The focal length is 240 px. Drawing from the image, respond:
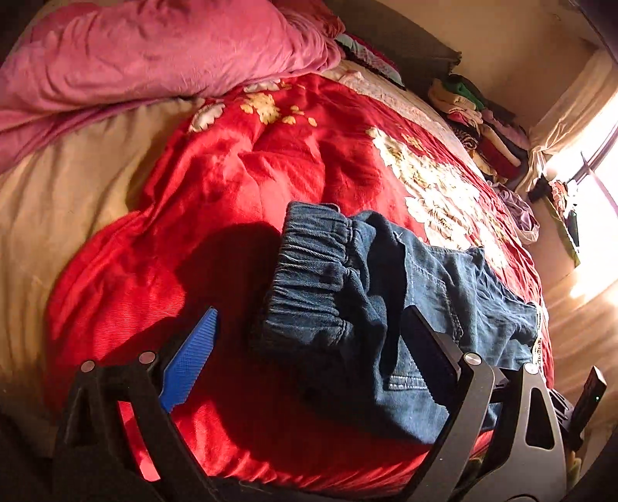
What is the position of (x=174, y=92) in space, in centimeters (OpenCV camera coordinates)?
(-17.5, -20.0, 22.6)

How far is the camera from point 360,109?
40.4 centimetres

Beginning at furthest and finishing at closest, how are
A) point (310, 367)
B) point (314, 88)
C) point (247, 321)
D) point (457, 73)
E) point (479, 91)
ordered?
point (457, 73), point (479, 91), point (314, 88), point (247, 321), point (310, 367)

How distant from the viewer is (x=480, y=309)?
0.742 ft

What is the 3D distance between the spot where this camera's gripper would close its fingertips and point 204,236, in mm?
79

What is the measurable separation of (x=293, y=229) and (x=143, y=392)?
0.101 metres

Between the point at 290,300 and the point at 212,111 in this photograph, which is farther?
the point at 212,111

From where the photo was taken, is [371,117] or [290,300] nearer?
[290,300]

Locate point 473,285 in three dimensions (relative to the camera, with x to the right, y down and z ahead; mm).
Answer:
(181, 43, 213)

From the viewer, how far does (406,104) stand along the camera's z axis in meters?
0.879

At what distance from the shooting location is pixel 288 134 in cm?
26.8

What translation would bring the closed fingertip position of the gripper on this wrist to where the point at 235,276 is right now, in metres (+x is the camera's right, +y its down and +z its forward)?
(-0.044, -0.016, 0.008)

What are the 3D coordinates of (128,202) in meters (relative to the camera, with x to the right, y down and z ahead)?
(-0.147, -0.036, 0.153)

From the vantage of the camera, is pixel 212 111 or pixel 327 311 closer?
pixel 327 311

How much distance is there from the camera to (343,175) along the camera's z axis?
0.259 metres

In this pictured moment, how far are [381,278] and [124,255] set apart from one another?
165 mm

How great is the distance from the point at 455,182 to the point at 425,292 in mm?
390

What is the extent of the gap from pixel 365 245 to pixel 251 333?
8.5 cm

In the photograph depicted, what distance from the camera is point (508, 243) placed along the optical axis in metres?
0.419

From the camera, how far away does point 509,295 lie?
286 mm

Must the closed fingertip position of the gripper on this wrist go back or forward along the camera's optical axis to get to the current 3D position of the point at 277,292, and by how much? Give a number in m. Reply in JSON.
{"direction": "back", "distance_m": 0.022}

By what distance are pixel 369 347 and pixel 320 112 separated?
1.194 feet

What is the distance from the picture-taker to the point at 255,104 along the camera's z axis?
0.851 ft

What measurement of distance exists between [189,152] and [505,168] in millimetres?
2145

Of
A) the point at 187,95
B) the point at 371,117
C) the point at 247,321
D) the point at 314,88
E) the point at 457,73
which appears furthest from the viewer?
the point at 457,73

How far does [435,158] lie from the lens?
1.570 ft

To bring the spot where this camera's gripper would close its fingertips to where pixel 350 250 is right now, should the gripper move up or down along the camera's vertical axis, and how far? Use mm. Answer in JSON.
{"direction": "up", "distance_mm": 33}
